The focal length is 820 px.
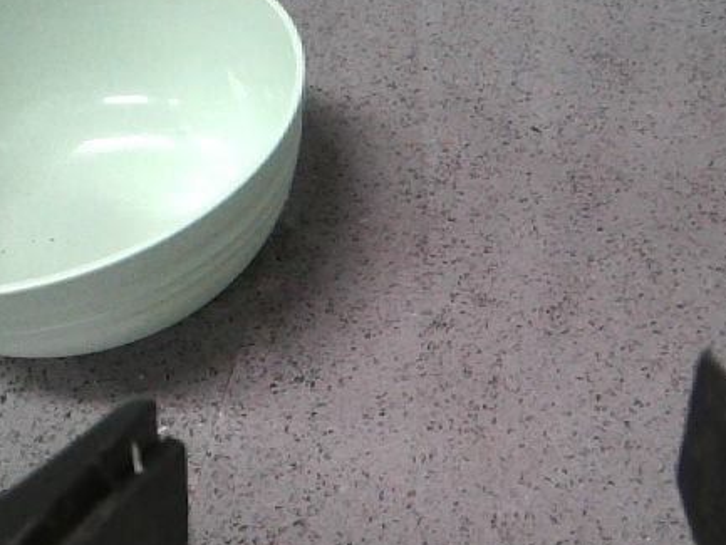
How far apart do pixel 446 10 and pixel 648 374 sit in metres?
0.267

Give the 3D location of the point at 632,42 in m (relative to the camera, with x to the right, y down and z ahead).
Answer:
(0.155, -0.132, 0.462)

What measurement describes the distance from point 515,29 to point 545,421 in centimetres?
25.7

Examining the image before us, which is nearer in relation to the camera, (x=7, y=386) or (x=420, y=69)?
(x=7, y=386)

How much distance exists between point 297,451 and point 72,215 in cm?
16.3

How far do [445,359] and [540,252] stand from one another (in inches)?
2.84

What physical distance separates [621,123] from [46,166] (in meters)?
0.288

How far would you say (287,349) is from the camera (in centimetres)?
35.1

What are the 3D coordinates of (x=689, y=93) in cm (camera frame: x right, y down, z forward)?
(17.6, -9.6, 43.2)

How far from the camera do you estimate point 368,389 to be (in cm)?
33.6

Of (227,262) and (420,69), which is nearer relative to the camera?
(227,262)

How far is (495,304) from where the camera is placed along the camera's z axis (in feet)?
1.169

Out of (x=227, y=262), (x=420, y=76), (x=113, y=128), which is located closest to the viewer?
(x=227, y=262)

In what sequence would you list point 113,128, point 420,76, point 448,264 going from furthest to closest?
point 420,76
point 113,128
point 448,264

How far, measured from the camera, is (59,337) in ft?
0.951

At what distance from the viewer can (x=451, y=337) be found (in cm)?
34.8

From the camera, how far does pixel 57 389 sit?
0.348 meters

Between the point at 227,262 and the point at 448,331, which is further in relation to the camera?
the point at 448,331

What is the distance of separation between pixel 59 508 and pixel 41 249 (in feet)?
1.038

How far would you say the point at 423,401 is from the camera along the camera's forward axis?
0.330 metres

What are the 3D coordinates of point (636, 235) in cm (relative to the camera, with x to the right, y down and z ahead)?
(12.6, -1.7, 37.4)

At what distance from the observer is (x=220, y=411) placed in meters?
0.335

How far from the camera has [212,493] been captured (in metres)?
0.315
